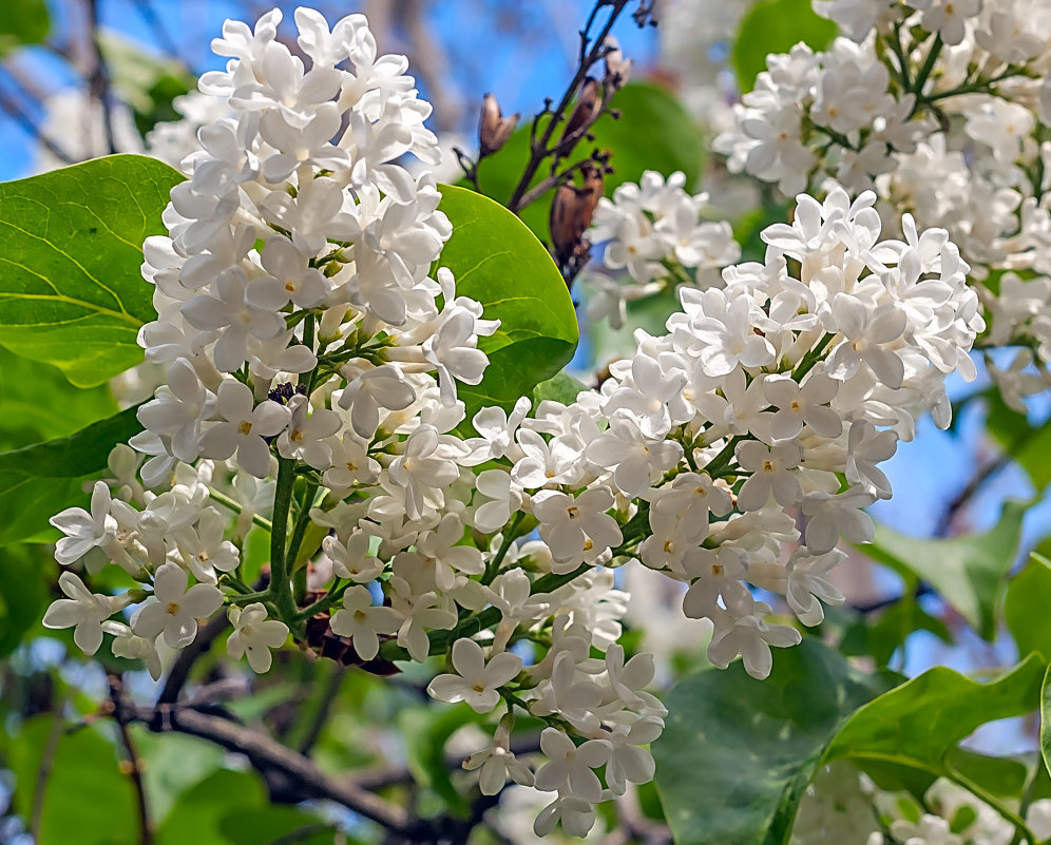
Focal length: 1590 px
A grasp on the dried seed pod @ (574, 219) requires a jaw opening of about 7 mm.
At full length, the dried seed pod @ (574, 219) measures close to 21 mm.
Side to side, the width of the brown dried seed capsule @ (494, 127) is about 7 mm.
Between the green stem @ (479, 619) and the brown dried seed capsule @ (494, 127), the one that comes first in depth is the green stem.
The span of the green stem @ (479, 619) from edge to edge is 3 mm.
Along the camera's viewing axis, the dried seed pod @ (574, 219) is 282 mm out.
